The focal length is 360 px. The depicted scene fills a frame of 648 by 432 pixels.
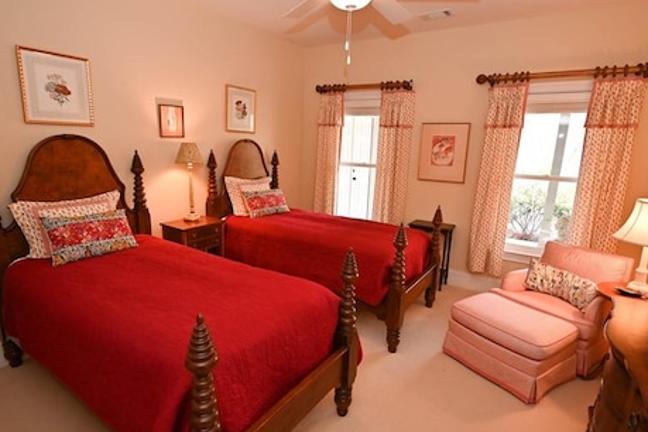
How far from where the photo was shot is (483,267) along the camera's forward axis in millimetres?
3778

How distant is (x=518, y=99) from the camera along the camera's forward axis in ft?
11.3

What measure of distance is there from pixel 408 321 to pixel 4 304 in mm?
2978

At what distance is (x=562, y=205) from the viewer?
3.54m

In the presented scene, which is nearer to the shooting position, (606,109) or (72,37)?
(72,37)

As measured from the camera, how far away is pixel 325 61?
4577 mm

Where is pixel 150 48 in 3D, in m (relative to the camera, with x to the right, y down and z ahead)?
(-1.49, -1.43, 3.06)

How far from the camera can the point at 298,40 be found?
4359mm

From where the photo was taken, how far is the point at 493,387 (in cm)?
232

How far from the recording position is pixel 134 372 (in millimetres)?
1362

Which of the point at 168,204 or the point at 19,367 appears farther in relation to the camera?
the point at 168,204

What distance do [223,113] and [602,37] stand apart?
3.55 m

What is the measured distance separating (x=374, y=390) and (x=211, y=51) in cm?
336

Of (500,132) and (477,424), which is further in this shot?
(500,132)

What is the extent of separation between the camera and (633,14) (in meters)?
2.97

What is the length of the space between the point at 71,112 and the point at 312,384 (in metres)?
2.58

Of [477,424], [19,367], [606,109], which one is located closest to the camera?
[477,424]

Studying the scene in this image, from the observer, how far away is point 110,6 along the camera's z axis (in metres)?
2.75

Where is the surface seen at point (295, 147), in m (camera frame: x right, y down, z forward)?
(-0.39, -0.93, 4.85)

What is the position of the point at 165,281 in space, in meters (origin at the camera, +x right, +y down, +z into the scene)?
(-0.89, 0.37, 1.99)

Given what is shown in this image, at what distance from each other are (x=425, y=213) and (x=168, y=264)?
2933 mm

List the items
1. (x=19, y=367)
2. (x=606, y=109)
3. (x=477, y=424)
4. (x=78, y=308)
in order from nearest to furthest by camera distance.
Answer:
(x=78, y=308) < (x=477, y=424) < (x=19, y=367) < (x=606, y=109)

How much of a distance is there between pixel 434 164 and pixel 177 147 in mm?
2719
